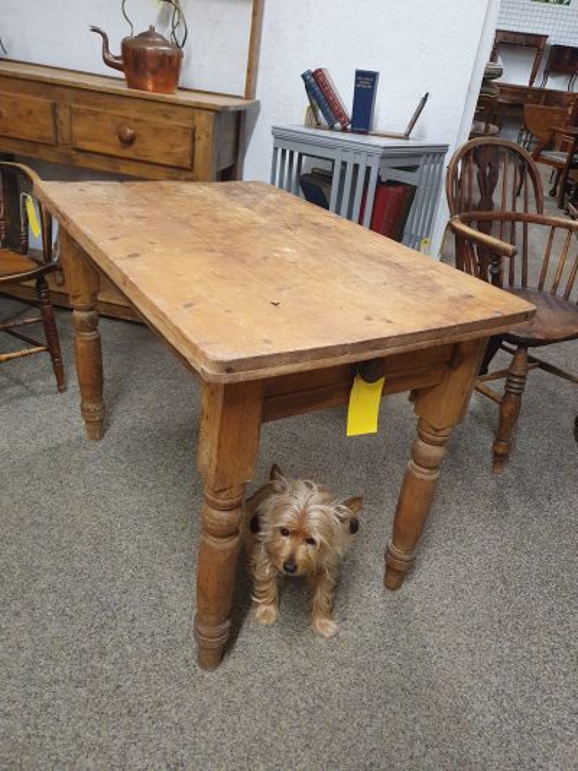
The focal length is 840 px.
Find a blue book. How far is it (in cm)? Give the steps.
Position in the image: (363, 100)
Edges: (360, 132), (367, 70)
Apparent span = √((367 - 360)² + (132 - 70)²) = 62 px
True span ≈ 22.2 cm
Distance = focal length × true span / apparent span = 840 × 22.2 / 62 = 300.8 cm
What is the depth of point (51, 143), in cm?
289.1
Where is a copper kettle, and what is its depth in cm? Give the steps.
Position in the image: (146, 61)
Edges: (90, 28), (178, 75)
Apparent span = √((178 - 90)² + (75 - 28)²) = 100 px
True span ≈ 33.2 cm
Distance = focal length × true span / apparent span = 840 × 33.2 / 100 = 278.9 cm
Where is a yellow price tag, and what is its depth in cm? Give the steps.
Position in the image: (364, 407)
Edges: (356, 436), (369, 384)
Apparent span = √((369 - 356)² + (436 - 384)²) = 54 px
True span ≈ 11.2 cm
Distance = focal length × true span / apparent span = 840 × 11.2 / 54 = 174.2 cm
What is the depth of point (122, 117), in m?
2.790
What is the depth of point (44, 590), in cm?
203.3
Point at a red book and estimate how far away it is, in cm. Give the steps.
Position in the image: (331, 96)
Edges: (318, 67), (346, 128)
Apparent span = √((346 - 318)² + (128 - 67)²) = 67 px
True span ≈ 23.7 cm
Distance = focal length × true span / apparent span = 840 × 23.7 / 67 = 297.1 cm
